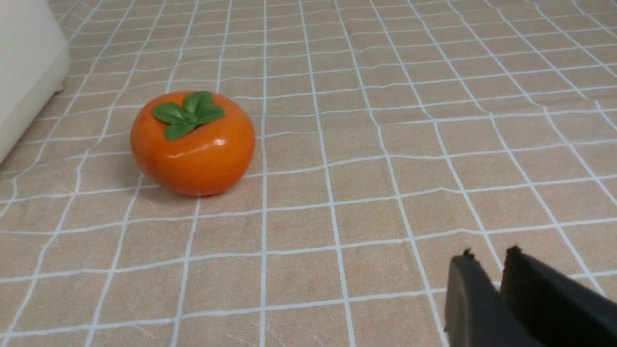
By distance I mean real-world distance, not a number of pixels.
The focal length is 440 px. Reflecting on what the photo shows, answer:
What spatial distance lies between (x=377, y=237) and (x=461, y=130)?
0.135 metres

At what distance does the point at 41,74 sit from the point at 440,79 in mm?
369

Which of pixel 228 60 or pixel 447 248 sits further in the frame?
pixel 228 60

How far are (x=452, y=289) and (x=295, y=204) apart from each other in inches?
8.66

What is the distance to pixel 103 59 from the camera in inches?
20.17

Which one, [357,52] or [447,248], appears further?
[357,52]

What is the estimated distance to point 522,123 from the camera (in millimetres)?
362

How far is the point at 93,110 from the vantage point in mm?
426

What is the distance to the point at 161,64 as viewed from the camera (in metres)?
0.492

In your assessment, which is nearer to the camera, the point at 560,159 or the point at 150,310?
the point at 150,310

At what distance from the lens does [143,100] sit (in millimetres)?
431

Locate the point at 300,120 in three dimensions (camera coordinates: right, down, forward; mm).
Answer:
(-16, -55, 390)

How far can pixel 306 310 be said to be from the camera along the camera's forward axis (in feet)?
0.817

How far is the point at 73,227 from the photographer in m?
0.309

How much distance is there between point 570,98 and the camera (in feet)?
1.268

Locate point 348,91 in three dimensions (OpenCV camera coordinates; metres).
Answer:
(0.030, -0.087, 0.423)

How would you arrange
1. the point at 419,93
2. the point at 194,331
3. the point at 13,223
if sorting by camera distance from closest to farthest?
the point at 194,331, the point at 13,223, the point at 419,93

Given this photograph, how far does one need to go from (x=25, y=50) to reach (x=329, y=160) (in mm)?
279

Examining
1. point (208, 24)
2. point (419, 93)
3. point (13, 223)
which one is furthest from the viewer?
point (208, 24)

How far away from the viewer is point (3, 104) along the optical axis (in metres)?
0.342

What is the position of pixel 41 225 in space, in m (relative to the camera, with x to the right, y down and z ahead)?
(-0.196, 0.032, 0.312)

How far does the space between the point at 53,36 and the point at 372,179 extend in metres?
0.338

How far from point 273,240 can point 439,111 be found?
7.68 inches
